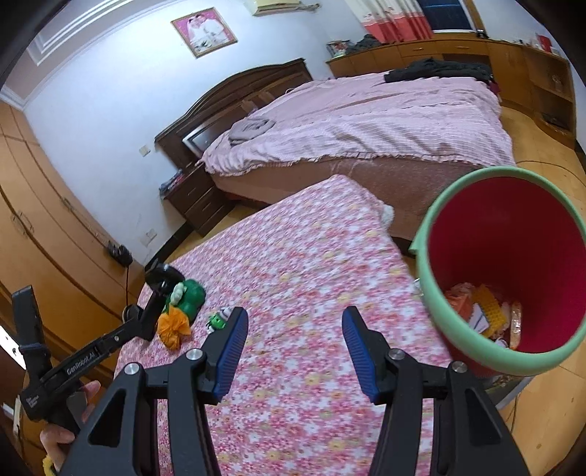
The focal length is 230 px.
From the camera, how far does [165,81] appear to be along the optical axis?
1.401 metres

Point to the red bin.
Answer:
(502, 271)

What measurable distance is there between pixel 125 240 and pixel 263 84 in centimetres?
218.5

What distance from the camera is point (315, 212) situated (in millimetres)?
351

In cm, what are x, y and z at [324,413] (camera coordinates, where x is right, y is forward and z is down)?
(2.6, 15.5, 13.5)

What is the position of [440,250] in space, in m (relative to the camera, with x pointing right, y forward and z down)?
(0.177, 0.231, -0.004)

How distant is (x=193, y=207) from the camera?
5.676 ft

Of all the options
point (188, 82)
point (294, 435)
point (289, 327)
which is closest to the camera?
point (294, 435)

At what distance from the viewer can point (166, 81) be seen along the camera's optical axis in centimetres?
140.8

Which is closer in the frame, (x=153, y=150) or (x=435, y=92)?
(x=435, y=92)

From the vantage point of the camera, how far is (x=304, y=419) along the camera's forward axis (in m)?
0.159

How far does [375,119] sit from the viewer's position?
0.623 metres

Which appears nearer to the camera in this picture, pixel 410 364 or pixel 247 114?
pixel 410 364

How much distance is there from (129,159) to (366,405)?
2.285 metres

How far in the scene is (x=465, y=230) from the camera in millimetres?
242

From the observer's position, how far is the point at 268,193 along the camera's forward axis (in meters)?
1.250

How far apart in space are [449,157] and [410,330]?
1.590 feet

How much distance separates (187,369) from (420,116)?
0.787 meters
